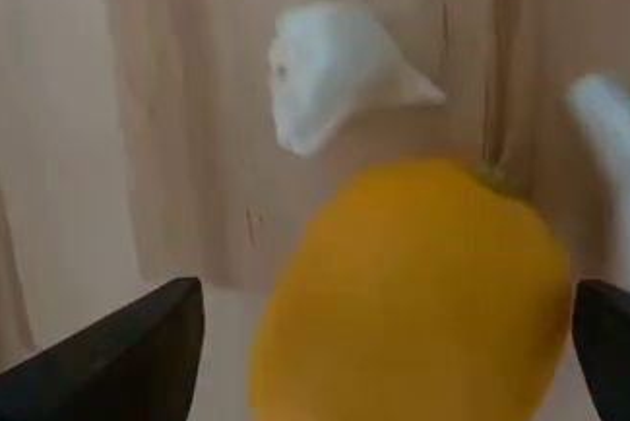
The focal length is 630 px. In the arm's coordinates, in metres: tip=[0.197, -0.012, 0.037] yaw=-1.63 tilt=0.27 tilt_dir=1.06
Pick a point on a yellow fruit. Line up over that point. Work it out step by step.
Yellow fruit: at (411, 332)
Where the gripper would land: (399, 313)
Error right in the image ≈ 0.002 m
Error up in the image ≈ -0.003 m
Image right, in the arm's axes = (cos(yaw), sin(yaw)) = (cos(-1.63), sin(-1.63)) = (-0.059, -0.998)
Image up, in the arm's axes = (-sin(yaw), cos(yaw)) = (0.998, -0.059)
Move = error right × image right + error up × image up = 0.002 × (-0.059, -0.998) + (-0.003) × (0.998, -0.059) = (-0.003, -0.002) m
Target = tip + move = (0.197, -0.012) + (-0.003, -0.002) = (0.194, -0.014) m
Length of the move = √((-0.003)² + (-0.002)²) = 0.004 m
Lined up already (within 0.02 m)? 0.004 < 0.02, so yes
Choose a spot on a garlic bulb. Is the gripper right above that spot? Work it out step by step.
Garlic bulb: at (344, 72)
Where the gripper would land: (399, 313)
Error right in the image ≈ -0.014 m
Error up in the image ≈ 0.041 m
Image right, in the arm's axes = (cos(yaw), sin(yaw)) = (cos(-1.63), sin(-1.63)) = (-0.059, -0.998)
Image up, in the arm's axes = (-sin(yaw), cos(yaw)) = (0.998, -0.059)
Move = error right × image right + error up × image up = -0.014 × (-0.059, -0.998) + 0.041 × (0.998, -0.059) = (0.042, 0.012) m
Target = tip + move = (0.197, -0.012) + (0.042, 0.012) = (0.239, 0.000) m
Length of the move = √(0.042² + 0.012²) = 0.044 m
Lined up (within 0.02 m)? 0.044 ≥ 0.02, so no
